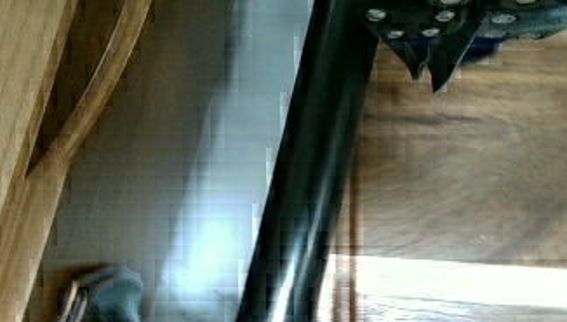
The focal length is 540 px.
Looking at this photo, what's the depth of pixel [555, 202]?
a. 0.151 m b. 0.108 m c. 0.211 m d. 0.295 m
c
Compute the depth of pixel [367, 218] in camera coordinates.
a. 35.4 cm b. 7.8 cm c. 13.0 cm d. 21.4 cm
d
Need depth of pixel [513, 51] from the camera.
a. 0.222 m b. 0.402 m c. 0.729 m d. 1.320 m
a
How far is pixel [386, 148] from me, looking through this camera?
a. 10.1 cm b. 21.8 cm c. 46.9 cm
b
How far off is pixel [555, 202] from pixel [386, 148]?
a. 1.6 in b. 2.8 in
b
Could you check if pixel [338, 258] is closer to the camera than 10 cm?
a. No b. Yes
a
